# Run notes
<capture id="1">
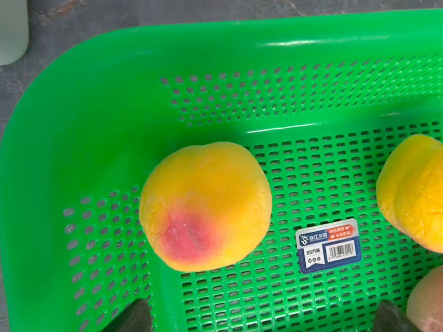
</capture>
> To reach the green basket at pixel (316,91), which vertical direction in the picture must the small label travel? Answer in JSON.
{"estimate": "up"}
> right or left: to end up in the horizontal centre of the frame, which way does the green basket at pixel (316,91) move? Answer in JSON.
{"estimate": "left"}
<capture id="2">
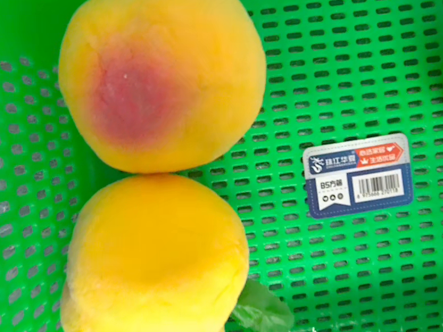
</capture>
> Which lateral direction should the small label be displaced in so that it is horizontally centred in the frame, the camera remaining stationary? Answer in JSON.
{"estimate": "left"}
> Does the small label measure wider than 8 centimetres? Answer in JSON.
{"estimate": false}
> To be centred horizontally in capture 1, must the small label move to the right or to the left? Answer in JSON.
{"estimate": "left"}
